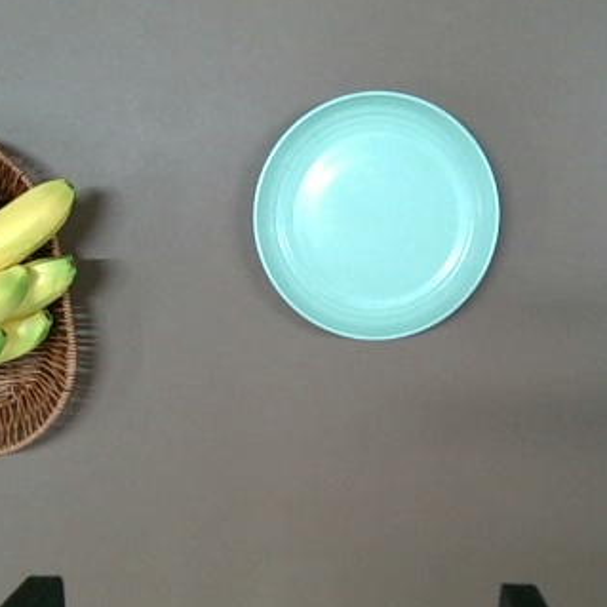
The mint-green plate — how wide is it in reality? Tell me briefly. Best guess: 7.8 inches.
